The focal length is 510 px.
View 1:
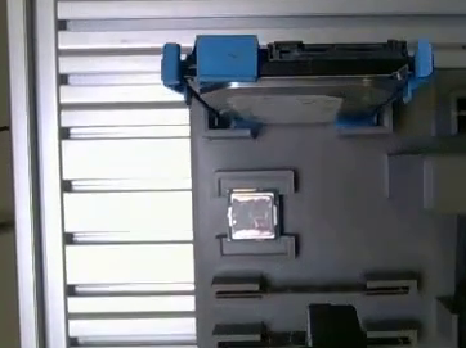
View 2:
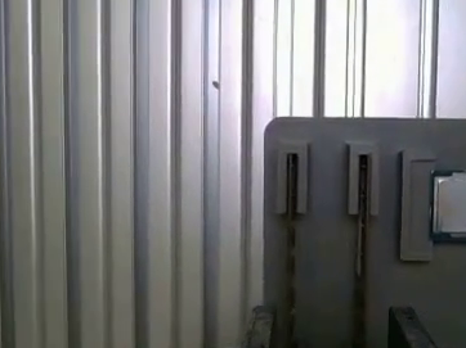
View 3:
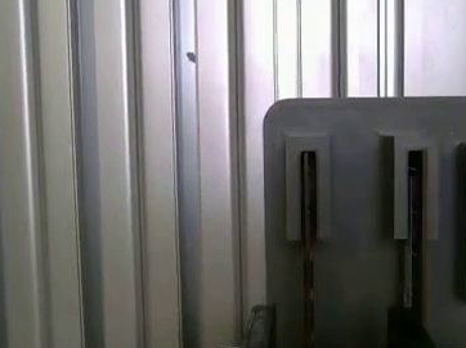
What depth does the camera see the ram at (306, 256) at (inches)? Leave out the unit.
7.0
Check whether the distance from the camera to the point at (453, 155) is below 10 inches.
Yep.
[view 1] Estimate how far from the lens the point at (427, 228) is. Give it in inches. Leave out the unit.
14.0
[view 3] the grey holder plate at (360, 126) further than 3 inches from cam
Yep.
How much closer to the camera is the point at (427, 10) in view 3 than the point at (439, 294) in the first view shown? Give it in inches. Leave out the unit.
6.7
